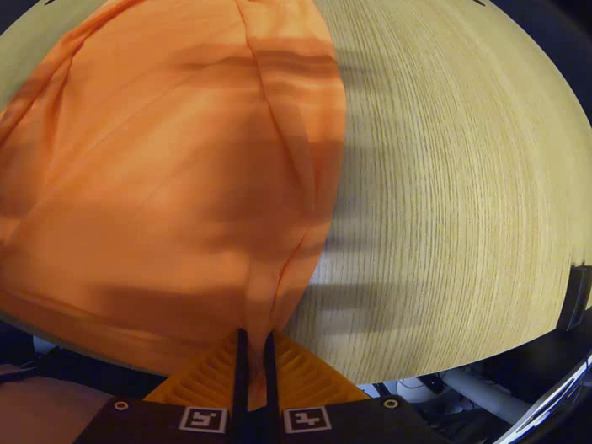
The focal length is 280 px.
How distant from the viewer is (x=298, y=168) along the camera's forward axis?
12.6cm

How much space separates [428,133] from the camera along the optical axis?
141 mm

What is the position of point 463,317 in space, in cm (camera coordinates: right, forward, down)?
(10.5, 13.2, 6.3)

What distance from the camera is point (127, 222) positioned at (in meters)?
0.117

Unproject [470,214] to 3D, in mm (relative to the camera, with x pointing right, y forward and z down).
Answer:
(105, 137, -5)

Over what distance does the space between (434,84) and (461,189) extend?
0.085 m

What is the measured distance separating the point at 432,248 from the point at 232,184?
0.363 feet

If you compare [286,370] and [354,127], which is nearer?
[286,370]

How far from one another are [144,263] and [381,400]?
0.403 feet

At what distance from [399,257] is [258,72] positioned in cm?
13.6

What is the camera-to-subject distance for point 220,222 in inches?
4.83

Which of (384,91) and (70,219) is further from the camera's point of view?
(384,91)

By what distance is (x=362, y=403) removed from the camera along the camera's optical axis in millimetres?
65

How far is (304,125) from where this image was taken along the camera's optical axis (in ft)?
0.422

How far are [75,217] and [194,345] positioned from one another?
0.103 metres

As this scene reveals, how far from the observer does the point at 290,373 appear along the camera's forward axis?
0.091 metres

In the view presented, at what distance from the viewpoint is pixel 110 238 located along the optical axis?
11.5 cm

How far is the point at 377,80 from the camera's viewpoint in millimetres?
143

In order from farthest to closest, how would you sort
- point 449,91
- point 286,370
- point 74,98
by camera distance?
point 449,91, point 74,98, point 286,370

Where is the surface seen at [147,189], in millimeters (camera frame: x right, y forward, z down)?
(-73, 119, -19)

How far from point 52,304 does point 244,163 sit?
0.152 meters

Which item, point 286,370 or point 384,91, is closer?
point 286,370

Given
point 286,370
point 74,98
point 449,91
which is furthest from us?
point 449,91
